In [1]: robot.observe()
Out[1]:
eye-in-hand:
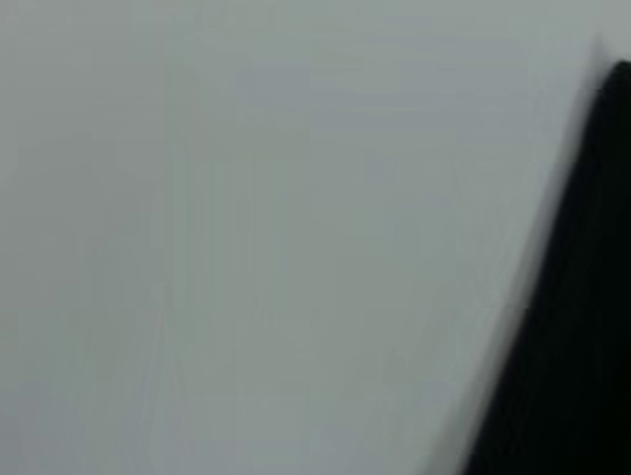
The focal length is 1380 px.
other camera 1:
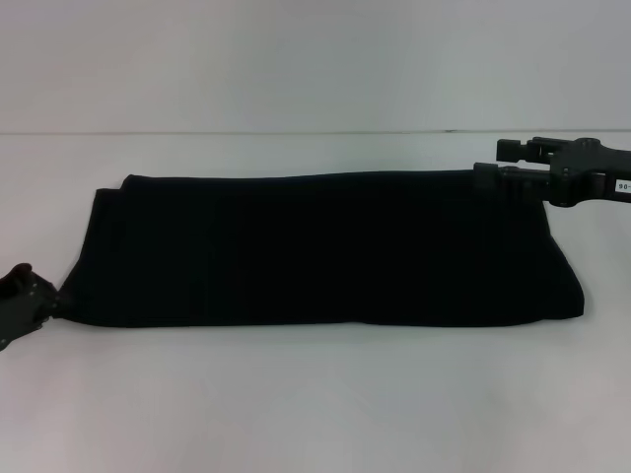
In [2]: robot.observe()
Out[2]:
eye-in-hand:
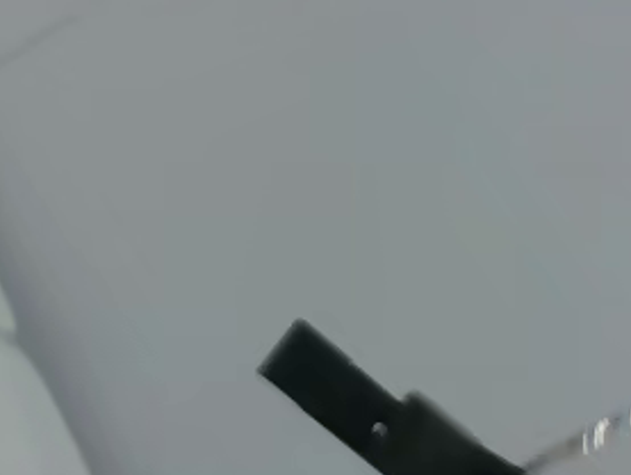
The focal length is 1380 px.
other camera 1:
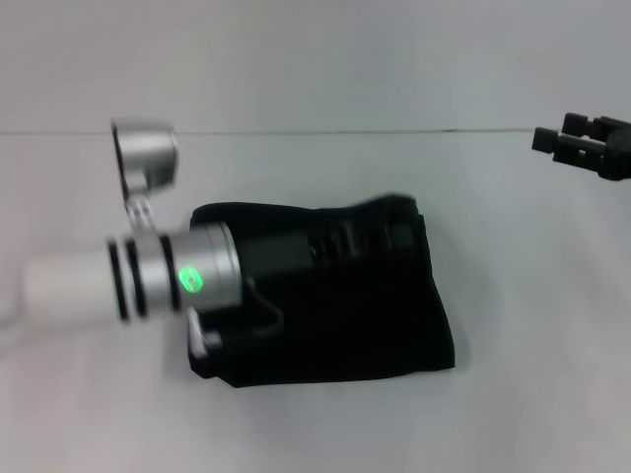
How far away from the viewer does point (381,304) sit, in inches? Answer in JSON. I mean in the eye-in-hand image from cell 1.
{"answer_in": 9.2}
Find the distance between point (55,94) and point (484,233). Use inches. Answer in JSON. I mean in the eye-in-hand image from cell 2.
{"answer_in": 10.5}
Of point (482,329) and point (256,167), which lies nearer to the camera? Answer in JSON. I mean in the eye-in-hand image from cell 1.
{"answer": "point (256,167)"}
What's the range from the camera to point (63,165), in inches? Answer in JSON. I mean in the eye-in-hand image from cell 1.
{"answer_in": 7.5}
